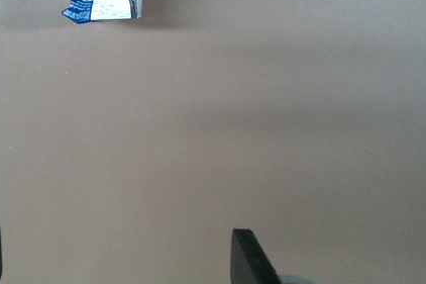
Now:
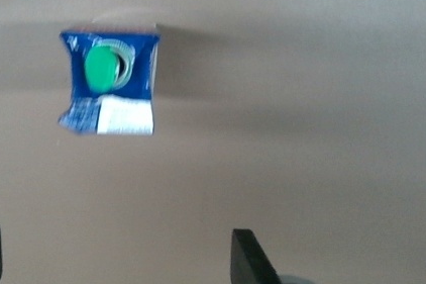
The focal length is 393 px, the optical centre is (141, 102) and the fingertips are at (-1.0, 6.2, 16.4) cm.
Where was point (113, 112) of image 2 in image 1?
[101, 7]
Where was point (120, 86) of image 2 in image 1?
out of view
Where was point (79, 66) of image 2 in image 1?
out of view
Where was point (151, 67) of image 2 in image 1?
out of view
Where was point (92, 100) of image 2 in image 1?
out of view
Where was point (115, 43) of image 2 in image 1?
out of view
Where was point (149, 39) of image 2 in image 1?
out of view
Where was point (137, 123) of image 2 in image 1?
[120, 14]
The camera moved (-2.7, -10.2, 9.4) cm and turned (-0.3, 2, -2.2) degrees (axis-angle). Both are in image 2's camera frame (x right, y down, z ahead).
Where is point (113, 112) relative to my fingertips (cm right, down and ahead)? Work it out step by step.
Match in image 1: (101, 7)
Lens distortion: small
Without the rotation = (101, 7) rotated by (0.3, -2, 2.2) degrees = (91, 3)
Disparity in y = 3 − 112 = -109 px
Pixels from centre = 3 − 102 = -99 px
Depth = (focal length × move down − pixels from centre × move ahead) ÷ disparity = (393 × (-10.2) − (-99) × 9.4) ÷ (-109) = (-4008.6 − (-930.6)) ÷ (-109) = -3078 ÷ (-109) = 28.2 cm
Right of the camera = (x − centre x) × depth ÷ focal length = (113 − 141) × 28.2 ÷ 393 = -2.0 cm
Down from the camera = (y − centre y) × depth ÷ focal length = (112 − 102) × 28.2 ÷ 393 = 0.7 cm
From the fingertips = (right, down, depth) − fingertips = (-2.0, 0.7, 28.2) − (-1.0, 6.2, 16.4) = (-1.0, -5.5, 11.8) cm
Between the fingers? no
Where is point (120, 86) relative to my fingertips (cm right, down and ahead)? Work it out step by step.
Match in image 1: out of view, so can't triangulate
Estimated depth ≈ 27.4 cm
Right of the camera = (x − centre x) × depth ÷ focal length = (120 − 141) × 27.4 ÷ 393 = -1.5 cm
Down from the camera = (y − centre y) × depth ÷ focal length = (86 − 102) × 27.4 ÷ 393 = -1.1 cm
From the fingertips = (right, down, depth) − fingertips = (-1.5, -1.1, 27.4) − (-1.0, 6.2, 16.4) = (-0.5, -7.3, 11.0) cm
Between the fingers? no
